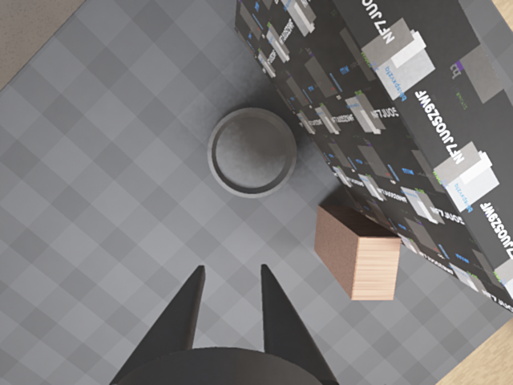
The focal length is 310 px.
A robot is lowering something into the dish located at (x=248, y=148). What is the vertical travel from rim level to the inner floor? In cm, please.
~1.4 cm
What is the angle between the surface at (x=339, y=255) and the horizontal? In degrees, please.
~90 degrees
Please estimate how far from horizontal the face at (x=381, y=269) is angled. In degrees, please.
~0 degrees
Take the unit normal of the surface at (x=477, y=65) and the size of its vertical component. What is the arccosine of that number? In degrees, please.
~0 degrees
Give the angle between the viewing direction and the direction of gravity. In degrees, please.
~12 degrees
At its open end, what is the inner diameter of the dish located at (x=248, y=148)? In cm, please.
~7.7 cm
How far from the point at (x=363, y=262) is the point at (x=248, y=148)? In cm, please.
~14.9 cm
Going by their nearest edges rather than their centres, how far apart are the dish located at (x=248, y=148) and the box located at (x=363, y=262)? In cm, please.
~4.6 cm
